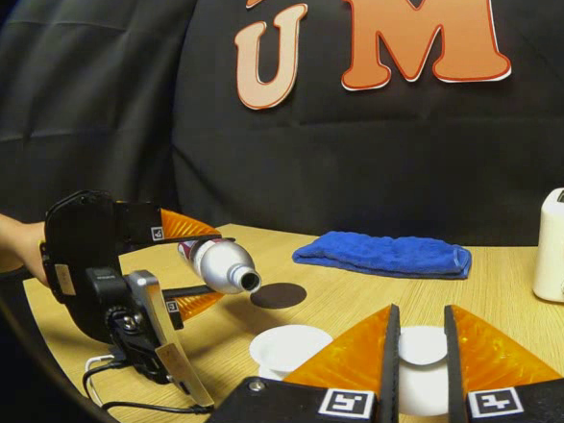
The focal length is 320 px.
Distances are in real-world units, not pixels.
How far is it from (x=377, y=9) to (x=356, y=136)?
1.165 ft

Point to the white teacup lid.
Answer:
[422,347]

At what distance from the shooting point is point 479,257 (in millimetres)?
511

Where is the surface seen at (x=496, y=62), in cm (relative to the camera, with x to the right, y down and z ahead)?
(36.3, -31.0, 39.0)

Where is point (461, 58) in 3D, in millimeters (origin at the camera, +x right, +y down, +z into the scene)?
(316, -335, 438)

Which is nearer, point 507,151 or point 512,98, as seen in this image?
point 512,98

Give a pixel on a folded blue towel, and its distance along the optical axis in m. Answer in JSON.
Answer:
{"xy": [381, 255], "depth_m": 0.574}

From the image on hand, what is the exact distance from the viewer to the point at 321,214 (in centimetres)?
80.3

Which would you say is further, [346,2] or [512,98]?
[346,2]

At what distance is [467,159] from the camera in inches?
19.82

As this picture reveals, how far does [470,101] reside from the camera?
1.506 ft

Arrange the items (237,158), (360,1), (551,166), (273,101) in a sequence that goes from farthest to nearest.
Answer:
(237,158), (273,101), (360,1), (551,166)

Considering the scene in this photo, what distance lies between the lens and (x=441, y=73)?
480 mm

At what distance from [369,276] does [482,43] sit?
1.810ft

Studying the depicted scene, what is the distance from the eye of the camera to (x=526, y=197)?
44.3cm

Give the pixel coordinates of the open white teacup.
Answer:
(288, 347)

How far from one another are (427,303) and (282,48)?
2.701 ft

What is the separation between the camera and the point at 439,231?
601 millimetres

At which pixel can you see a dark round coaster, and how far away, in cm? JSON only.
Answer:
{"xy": [278, 294], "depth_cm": 52.3}

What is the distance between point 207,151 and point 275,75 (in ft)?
1.400

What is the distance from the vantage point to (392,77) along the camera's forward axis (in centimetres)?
56.7
